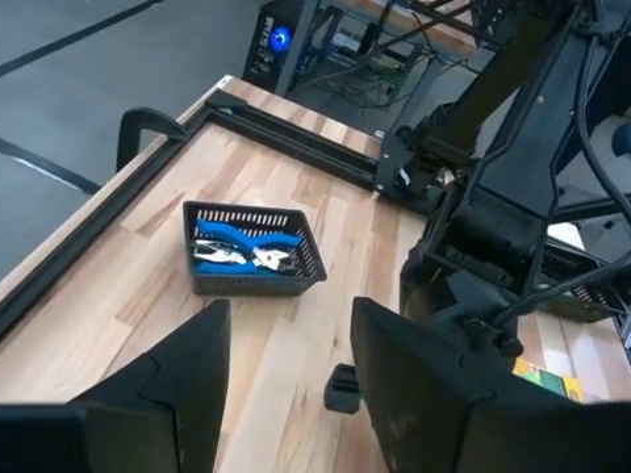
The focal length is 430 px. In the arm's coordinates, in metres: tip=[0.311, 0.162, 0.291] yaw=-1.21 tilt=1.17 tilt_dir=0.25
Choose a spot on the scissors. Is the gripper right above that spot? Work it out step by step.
Scissors: pixel (243, 254)
Where the gripper would land: below the image
Gap right in the image ≈ 0.039 m
Gap up in the image ≈ 0.291 m
Image right, in the arm's axes = (cos(yaw), sin(yaw)) = (cos(-1.21), sin(-1.21)) = (0.353, -0.936)
Image up, in the arm's axes = (-sin(yaw), cos(yaw)) = (0.936, 0.353)
Move = gap right × image right + gap up × image up = 0.039 × (0.353, -0.936) + 0.291 × (0.936, 0.353) = (0.286, 0.066) m
Target = tip + move = (0.311, 0.162) + (0.286, 0.066) = (0.597, 0.228) m
Length of the move = √(0.286² + 0.066²) = 0.294 m
Lined up (within 0.02 m)? 0.294 ≥ 0.02, so no
